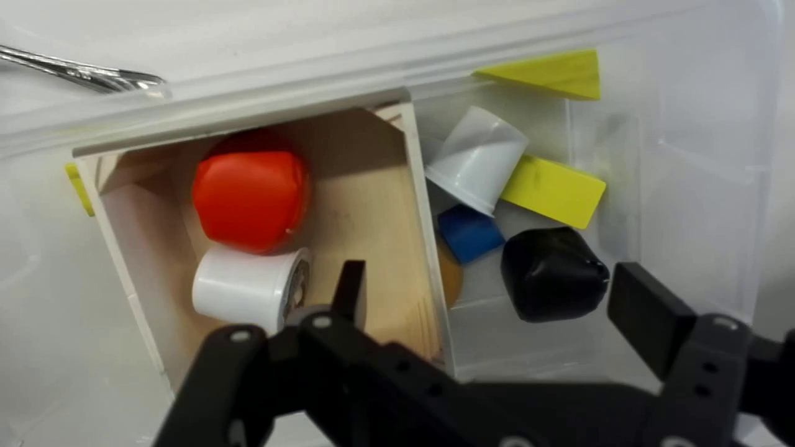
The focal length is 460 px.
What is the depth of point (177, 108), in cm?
17.0
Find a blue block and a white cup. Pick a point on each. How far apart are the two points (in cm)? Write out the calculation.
Blue block: at (473, 238), depth ≈ 27.4 cm
White cup: at (470, 166), depth ≈ 23.0 cm
Difference in the image plane ≈ 3.8 cm
Depth difference = 27.4 − 23.0 = 4.4 cm
Distance = √(difference in the image plane² + depth difference²) = √(3.8² + 4.4²) = 5.8 cm
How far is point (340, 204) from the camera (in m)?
0.242
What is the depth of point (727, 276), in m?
0.195
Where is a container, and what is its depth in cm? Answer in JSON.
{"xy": [672, 137], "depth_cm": 22.3}
